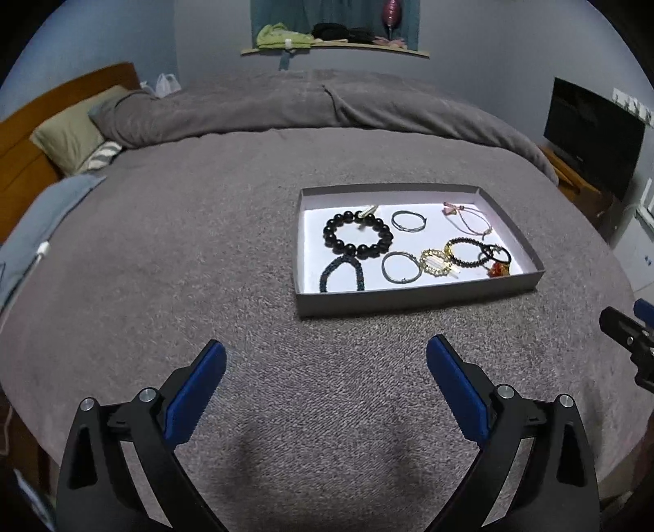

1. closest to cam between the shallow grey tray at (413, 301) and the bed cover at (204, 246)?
shallow grey tray
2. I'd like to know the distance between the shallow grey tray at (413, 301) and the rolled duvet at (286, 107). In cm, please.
71.5
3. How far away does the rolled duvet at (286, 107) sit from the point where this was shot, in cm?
65.5
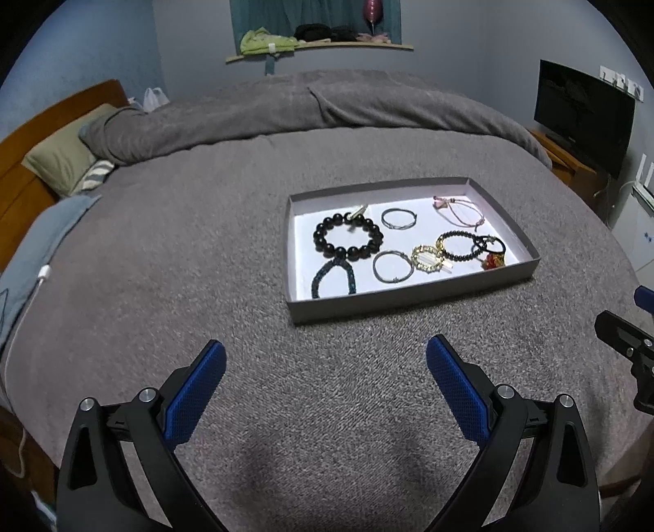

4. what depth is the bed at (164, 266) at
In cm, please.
32.3
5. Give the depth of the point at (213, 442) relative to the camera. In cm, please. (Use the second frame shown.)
16.0
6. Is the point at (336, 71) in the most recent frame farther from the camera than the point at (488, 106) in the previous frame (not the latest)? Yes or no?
no
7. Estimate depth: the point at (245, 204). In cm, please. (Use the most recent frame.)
40.9
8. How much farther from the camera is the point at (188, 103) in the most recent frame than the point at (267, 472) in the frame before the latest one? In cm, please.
77.9
